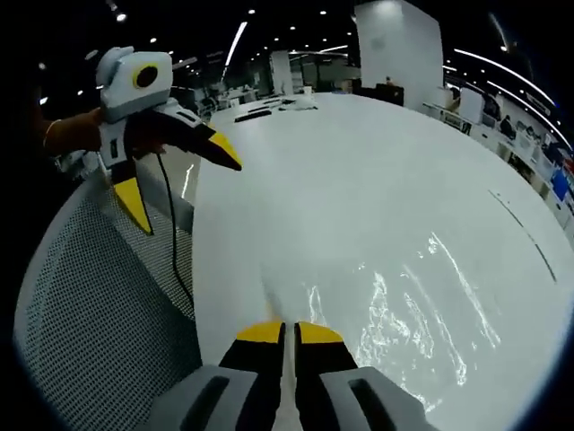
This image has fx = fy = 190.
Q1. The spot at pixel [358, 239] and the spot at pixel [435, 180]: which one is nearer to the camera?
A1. the spot at pixel [358, 239]

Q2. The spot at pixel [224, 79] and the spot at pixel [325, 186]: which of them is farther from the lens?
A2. the spot at pixel [224, 79]

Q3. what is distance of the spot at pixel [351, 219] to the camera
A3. 0.226 m

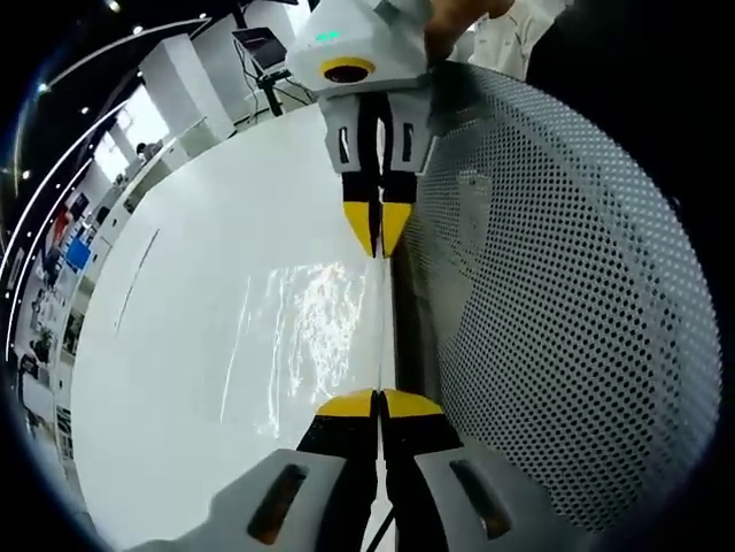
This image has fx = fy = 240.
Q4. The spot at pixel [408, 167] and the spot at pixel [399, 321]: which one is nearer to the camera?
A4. the spot at pixel [408, 167]

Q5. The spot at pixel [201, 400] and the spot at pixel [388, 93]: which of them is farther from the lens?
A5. the spot at pixel [201, 400]

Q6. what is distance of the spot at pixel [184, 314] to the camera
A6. 0.254 m

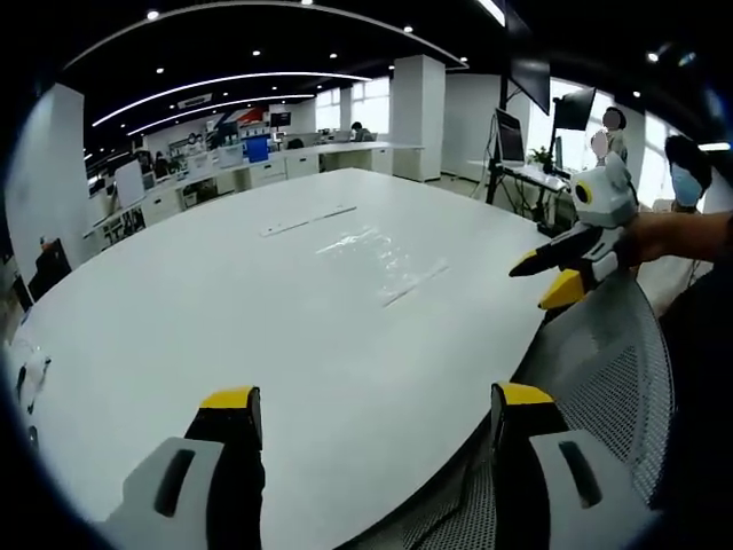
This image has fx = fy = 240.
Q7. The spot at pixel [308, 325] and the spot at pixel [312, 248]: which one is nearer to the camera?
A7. the spot at pixel [308, 325]

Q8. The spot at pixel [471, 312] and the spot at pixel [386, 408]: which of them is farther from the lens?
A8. the spot at pixel [471, 312]

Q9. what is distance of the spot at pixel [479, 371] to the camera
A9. 0.258 m

